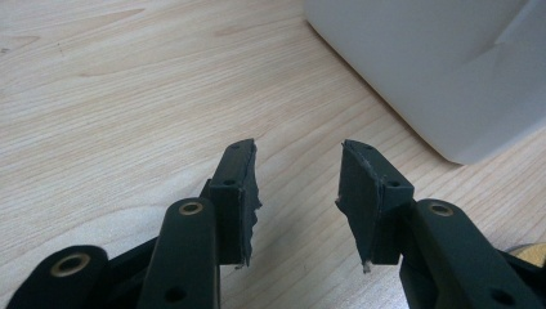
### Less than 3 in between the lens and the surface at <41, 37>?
no

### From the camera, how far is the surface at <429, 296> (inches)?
2.4 in from the camera.

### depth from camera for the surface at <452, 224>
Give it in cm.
The depth is 6.4 cm.

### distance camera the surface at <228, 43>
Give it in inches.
It's 7.8 in away.

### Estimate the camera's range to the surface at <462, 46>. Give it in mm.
The camera is 115 mm from the surface at <462, 46>.

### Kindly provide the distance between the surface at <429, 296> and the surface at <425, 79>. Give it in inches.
That's roughly 4.4 in.

